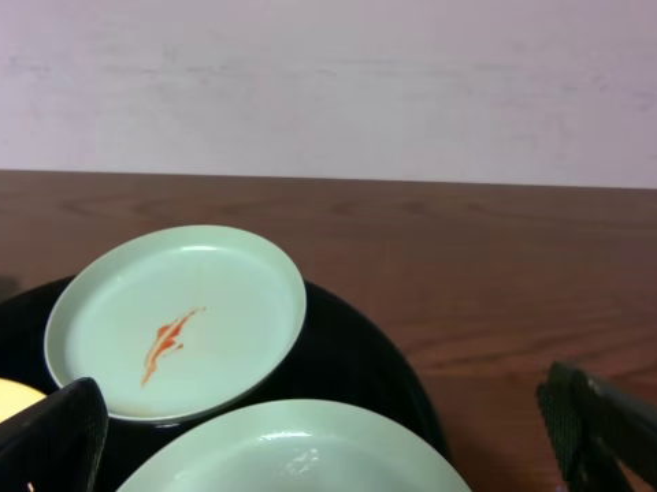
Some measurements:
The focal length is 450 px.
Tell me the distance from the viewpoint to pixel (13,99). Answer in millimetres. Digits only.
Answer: 551
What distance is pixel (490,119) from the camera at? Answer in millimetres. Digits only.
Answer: 569
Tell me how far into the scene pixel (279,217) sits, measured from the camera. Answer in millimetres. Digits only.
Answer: 511
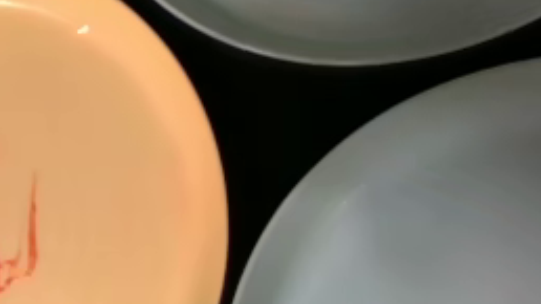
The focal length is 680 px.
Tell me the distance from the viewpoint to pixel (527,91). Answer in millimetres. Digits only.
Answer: 194
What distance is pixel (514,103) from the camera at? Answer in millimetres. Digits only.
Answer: 197
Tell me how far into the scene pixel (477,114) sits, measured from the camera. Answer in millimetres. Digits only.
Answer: 198
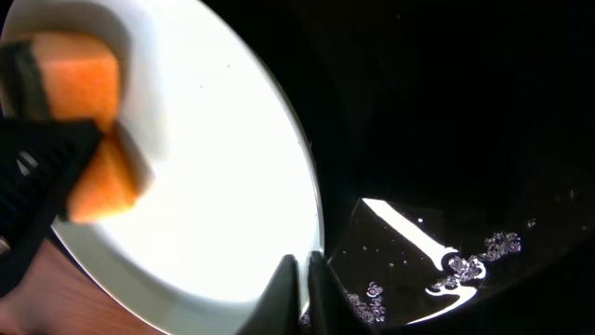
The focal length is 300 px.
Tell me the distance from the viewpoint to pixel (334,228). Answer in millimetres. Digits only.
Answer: 128
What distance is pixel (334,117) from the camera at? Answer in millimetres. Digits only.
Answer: 111
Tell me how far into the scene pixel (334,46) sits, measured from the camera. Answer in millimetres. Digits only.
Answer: 101
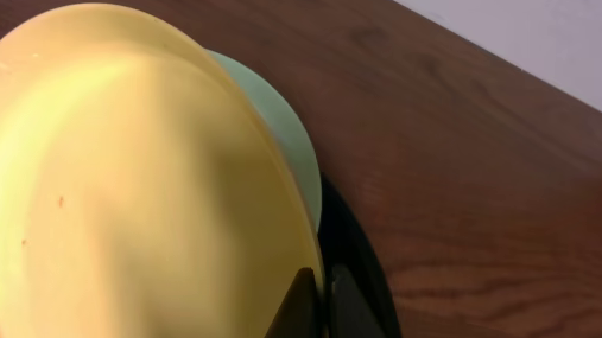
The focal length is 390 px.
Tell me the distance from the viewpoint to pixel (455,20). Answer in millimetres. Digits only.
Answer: 461
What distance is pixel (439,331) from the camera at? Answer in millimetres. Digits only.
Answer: 294
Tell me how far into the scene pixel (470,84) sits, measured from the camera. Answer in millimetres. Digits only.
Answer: 450
